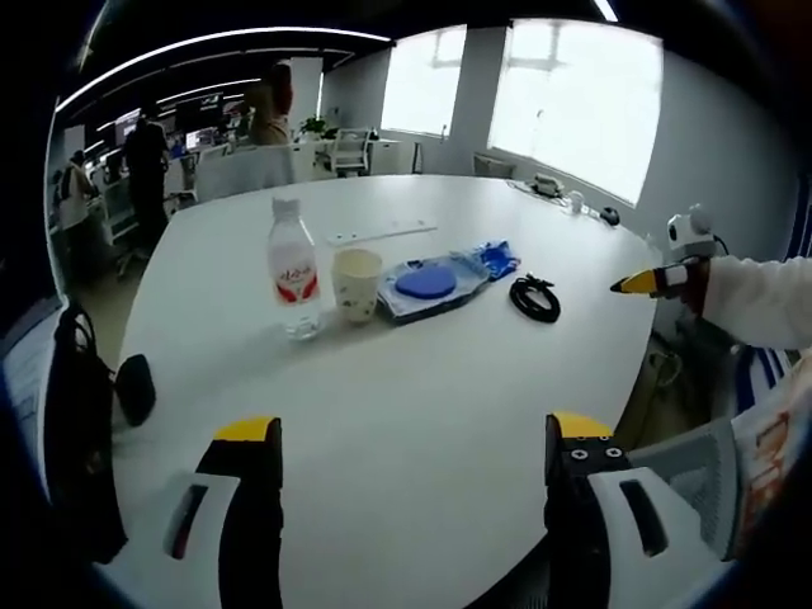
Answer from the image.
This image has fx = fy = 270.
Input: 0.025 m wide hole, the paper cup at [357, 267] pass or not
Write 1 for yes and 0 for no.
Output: 0
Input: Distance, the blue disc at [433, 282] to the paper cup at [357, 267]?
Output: 0.145 m
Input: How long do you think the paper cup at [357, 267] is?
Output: 0.101 m
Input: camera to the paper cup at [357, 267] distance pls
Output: 0.347 m
